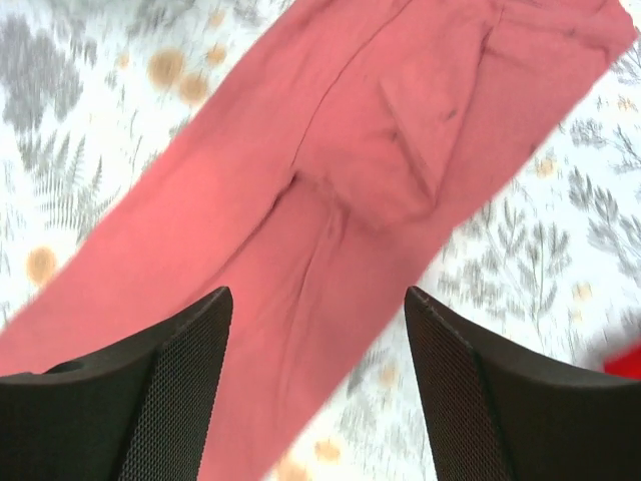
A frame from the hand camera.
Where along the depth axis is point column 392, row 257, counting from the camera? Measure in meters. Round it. About 0.32 meters.
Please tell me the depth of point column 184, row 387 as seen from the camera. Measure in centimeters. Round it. About 10 centimeters.
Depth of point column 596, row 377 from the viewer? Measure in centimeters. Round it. About 7 centimeters.
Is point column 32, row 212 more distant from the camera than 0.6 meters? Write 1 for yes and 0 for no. 0
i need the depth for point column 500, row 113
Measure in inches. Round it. About 12 inches.
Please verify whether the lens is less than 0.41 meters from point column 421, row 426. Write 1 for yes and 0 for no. 1
